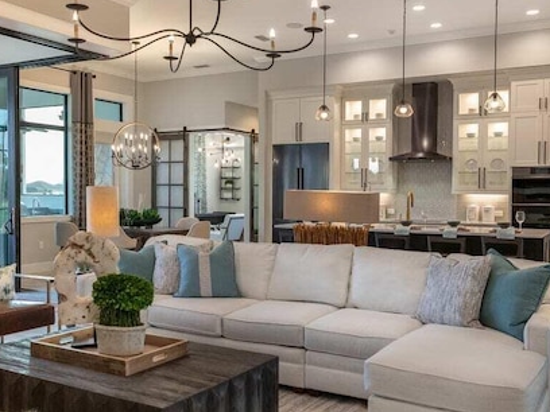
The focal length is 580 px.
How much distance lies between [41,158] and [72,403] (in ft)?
23.0

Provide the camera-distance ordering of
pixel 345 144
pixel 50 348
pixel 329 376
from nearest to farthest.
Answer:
1. pixel 50 348
2. pixel 329 376
3. pixel 345 144

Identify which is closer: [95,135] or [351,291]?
[351,291]

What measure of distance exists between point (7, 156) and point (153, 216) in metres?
1.94

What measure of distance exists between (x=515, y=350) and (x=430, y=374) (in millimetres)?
539

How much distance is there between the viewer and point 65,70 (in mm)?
8988

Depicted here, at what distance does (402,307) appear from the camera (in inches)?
149

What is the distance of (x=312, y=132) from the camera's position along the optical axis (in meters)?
8.71

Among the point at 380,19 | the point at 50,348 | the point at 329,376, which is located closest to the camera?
the point at 50,348

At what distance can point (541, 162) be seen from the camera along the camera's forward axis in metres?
7.18

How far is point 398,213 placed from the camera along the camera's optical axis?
8701 mm

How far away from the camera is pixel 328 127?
8.57 meters

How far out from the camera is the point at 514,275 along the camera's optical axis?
326 centimetres

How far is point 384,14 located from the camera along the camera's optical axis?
680cm

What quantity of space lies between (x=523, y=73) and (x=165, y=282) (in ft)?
17.6

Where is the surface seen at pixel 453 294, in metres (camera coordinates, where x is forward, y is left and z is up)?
(3.42, -1.05, -0.52)

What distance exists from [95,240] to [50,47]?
3587mm

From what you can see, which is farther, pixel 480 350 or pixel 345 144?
pixel 345 144

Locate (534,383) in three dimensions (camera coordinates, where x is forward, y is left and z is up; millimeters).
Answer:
(2562, -1151, -786)

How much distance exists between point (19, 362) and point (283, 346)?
153 centimetres

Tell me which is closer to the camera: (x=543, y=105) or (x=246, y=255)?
(x=246, y=255)

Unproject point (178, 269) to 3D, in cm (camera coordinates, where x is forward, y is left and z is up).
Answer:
(445, 73, -49)

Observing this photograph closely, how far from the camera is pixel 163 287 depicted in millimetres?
4451
